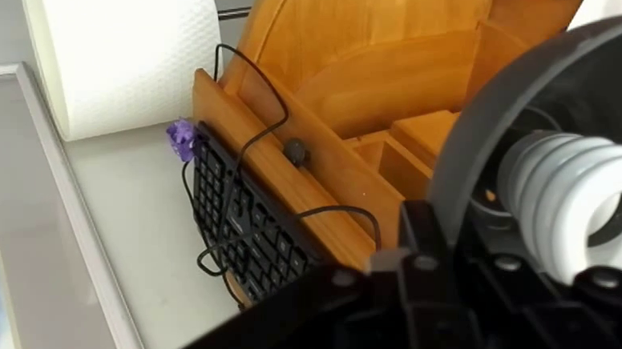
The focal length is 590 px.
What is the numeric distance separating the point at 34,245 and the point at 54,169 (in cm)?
16.5

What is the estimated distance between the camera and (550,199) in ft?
0.58

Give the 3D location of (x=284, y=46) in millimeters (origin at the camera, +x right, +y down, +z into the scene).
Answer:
(-30, -147, 678)

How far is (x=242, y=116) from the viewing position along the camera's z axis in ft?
1.99

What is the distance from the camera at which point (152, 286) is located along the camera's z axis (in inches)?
29.39

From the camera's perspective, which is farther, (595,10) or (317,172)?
(595,10)

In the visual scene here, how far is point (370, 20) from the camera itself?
0.72 m

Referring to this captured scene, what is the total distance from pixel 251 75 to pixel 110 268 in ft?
1.04

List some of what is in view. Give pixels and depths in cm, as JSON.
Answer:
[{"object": "keyboard", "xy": [238, 206], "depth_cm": 58.1}, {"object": "white spiral bulb", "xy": [615, 214], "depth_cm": 18.4}]

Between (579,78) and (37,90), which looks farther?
(37,90)

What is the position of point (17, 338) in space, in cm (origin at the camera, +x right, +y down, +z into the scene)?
(-32.6, 18.2, 65.9)

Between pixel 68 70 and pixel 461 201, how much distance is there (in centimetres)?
74.0

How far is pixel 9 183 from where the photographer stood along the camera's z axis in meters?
0.87

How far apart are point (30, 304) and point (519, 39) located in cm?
69.7

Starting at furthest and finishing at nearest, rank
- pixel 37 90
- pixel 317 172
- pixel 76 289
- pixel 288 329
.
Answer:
pixel 37 90
pixel 76 289
pixel 317 172
pixel 288 329

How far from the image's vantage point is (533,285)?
4.66 inches

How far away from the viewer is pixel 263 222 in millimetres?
539

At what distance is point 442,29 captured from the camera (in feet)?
2.60
